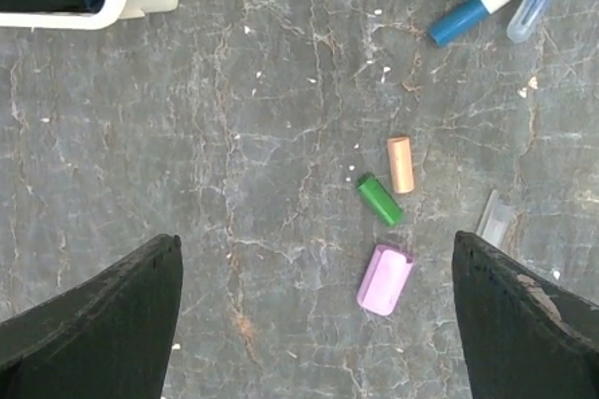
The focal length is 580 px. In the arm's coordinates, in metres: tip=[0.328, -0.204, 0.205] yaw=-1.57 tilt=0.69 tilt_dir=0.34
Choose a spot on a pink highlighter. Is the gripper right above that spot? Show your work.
Pink highlighter: pixel (390, 266)
Spot straight below the gripper: (408, 125)
Error right in the image ≈ -0.007 m
Error up in the image ≈ -0.080 m
Image right, in the arm's axes = (cos(yaw), sin(yaw)) = (cos(-1.57), sin(-1.57)) = (0.001, -1.000)
Image up, in the arm's axes = (-sin(yaw), cos(yaw)) = (1.000, 0.001)
Move = error right · image right + error up · image up = -0.007 · (0.001, -1.000) + (-0.080) · (1.000, 0.001) = (-0.080, 0.007) m
Target = tip + move = (0.328, -0.204) + (-0.080, 0.007) = (0.248, -0.197) m
Length of the move = √((-0.080)² + 0.007²) = 0.080 m
Lined up (within 0.02 m)? 0.080 ≥ 0.02, so no
